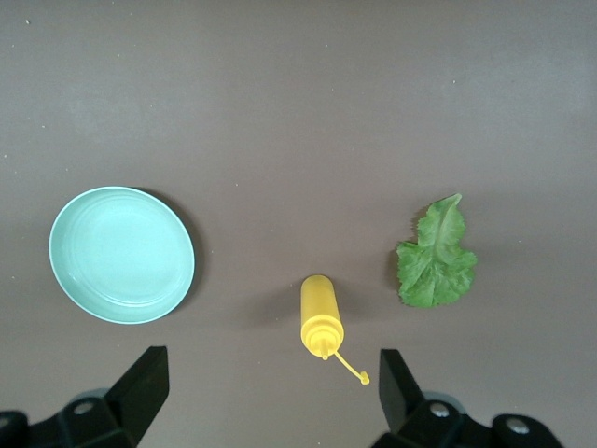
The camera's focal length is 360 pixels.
What distance is the mint-green plate @ (123, 256) from the camera at? Tell me briefly.
Answer:
The depth is 51.3 centimetres.
Estimate the mint-green plate @ (123, 256)'s real width, not how big it looks in the image. Tell me briefly.
Answer:
Looks like 19.6 centimetres.
What's the z-distance of the green lettuce leaf @ (436, 274) from the camera? Tell me briefly.
Answer:
About 51.6 centimetres.
